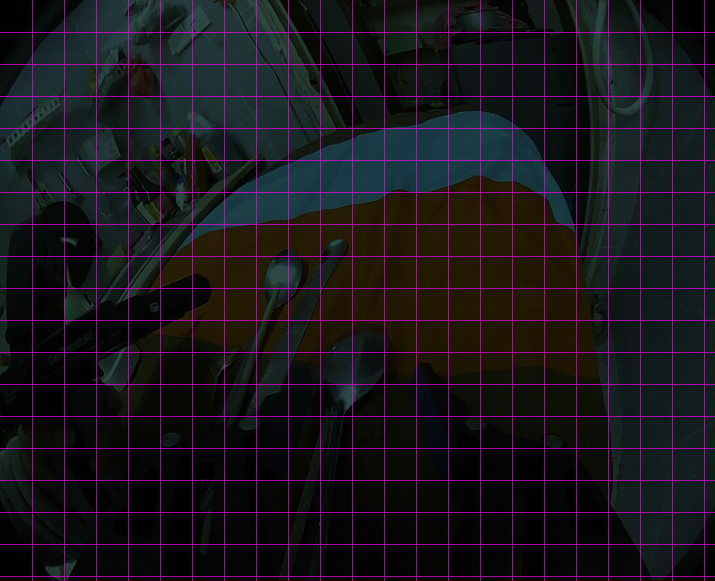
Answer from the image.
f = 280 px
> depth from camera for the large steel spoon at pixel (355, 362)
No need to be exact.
Around 13 cm
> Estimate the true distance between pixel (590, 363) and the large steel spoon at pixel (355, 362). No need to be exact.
Around 12 cm
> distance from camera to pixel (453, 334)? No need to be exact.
Around 13 cm
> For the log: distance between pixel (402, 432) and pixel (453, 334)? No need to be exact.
Around 5 cm
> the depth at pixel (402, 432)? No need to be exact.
Around 10 cm
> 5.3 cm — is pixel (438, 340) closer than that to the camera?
No
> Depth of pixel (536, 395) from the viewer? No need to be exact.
Around 9 cm
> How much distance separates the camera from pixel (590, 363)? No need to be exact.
Around 10 cm
